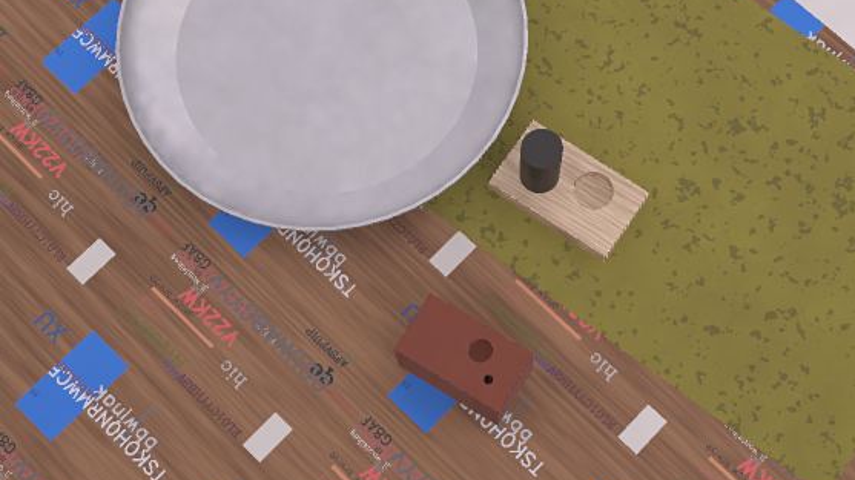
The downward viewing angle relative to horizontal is 73 degrees.
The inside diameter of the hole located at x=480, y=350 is 15mm.
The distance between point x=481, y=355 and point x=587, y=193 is 142mm.
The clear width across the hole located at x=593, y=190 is 27mm.
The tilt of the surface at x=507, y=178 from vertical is 90 degrees.
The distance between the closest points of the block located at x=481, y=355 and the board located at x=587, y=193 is 87mm.
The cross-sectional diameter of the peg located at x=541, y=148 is 27mm.
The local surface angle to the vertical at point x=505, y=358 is 90 degrees.
